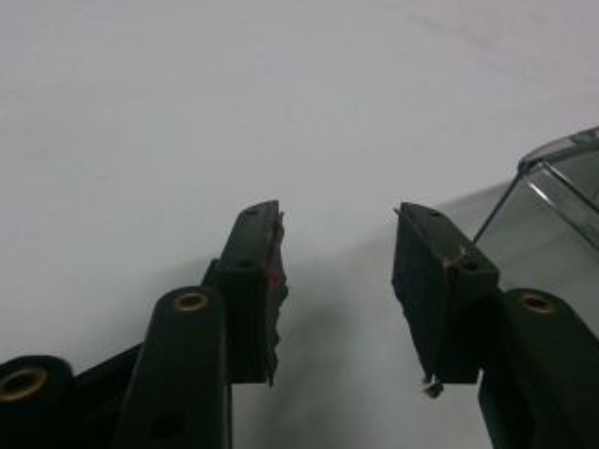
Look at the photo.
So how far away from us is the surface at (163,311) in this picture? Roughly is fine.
7 cm.
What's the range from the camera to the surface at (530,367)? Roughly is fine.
6 cm.
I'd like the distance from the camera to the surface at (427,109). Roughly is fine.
20 cm.
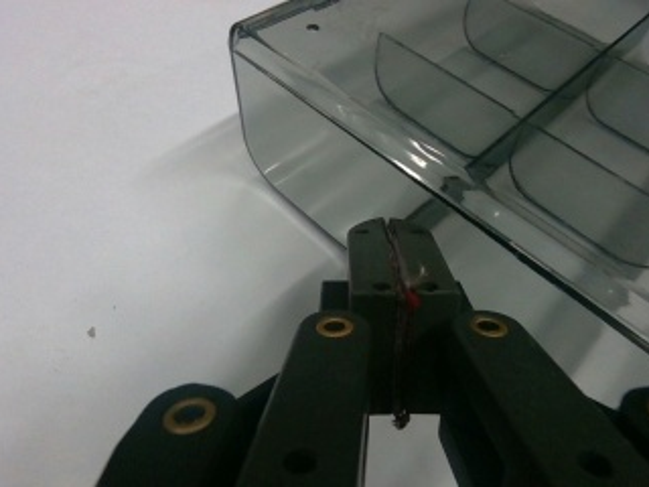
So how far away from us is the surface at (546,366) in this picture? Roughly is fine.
6 cm.
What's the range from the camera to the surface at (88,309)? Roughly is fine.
12 cm.
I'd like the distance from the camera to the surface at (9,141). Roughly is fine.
15 cm.
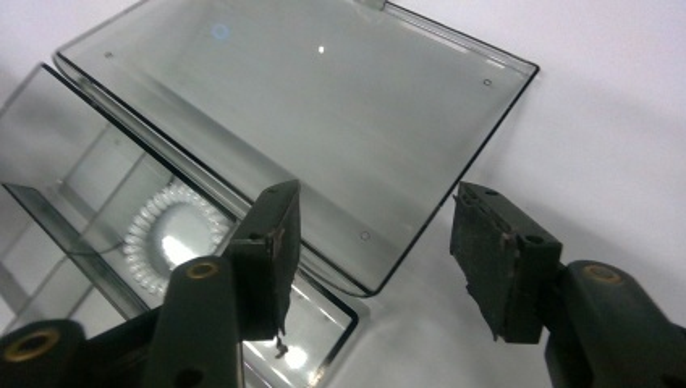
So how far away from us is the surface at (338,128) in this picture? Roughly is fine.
17 cm.
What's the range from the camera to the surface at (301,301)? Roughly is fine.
15 cm.
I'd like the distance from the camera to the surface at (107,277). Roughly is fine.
17 cm.
